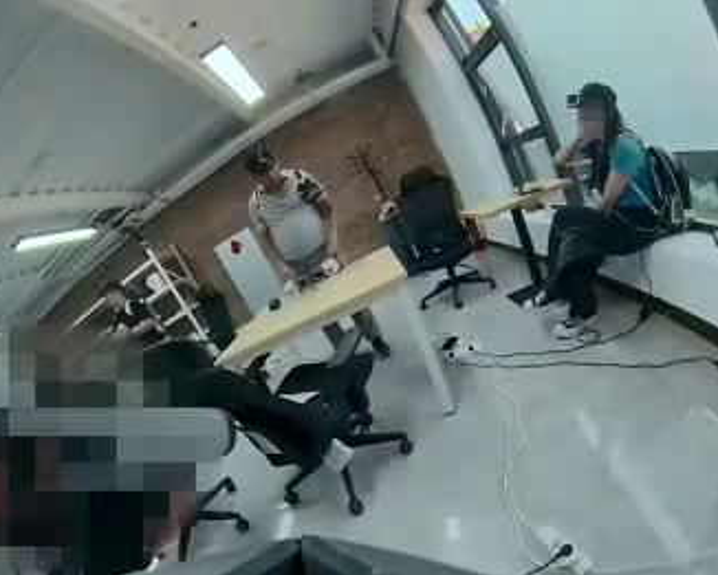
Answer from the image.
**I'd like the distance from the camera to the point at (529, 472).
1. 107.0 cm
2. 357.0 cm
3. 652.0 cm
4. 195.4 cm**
1

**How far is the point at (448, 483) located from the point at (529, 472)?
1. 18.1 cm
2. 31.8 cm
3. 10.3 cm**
2

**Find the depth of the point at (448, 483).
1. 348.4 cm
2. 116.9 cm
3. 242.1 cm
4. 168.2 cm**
2

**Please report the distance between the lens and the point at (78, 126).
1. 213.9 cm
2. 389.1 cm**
1

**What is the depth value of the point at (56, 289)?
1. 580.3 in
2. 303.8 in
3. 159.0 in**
3

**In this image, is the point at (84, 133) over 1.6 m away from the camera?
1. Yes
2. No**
1

